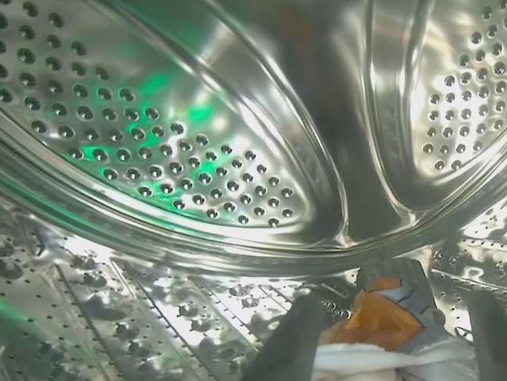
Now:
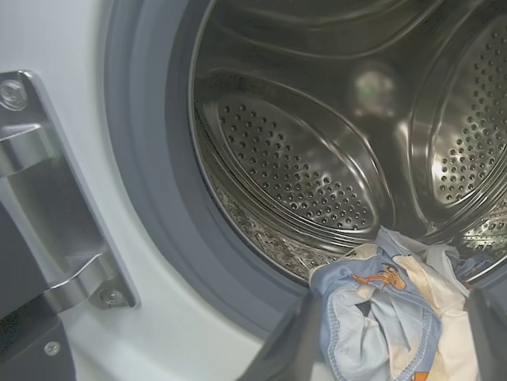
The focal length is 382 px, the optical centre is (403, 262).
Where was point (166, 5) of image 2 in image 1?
out of view
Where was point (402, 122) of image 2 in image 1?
[349, 11]
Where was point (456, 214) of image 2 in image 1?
[451, 195]
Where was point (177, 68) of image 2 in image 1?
out of view
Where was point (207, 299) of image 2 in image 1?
out of view
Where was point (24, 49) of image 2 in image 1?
out of view
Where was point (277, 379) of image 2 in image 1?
on the gripper
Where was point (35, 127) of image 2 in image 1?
out of view
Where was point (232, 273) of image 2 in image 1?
out of view
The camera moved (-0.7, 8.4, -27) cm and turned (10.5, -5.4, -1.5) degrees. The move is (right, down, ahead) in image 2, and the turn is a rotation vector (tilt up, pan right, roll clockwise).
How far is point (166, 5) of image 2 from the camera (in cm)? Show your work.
Same point in image 1: out of view, so can't triangulate
Depth ~ 16.3 cm
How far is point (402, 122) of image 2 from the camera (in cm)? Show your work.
Same point in image 1: (349, 11)
Lens distortion: small
With the camera's turn undone = (349, 11) rotated by (-10.5, 5.4, 1.5) degrees = (394, 102)
Shift in y = 102 - 122 = -20 px
Pixels from centre = 102 - 262 = -160 px
Depth = (focal length * move down - pixels from centre * move ahead) / shift = (382 * 8.4 - (-160) * (-27)) / (-20) = (3208.8 - 4320) / (-20) = -1111.2 / (-20) = 55.6 cm
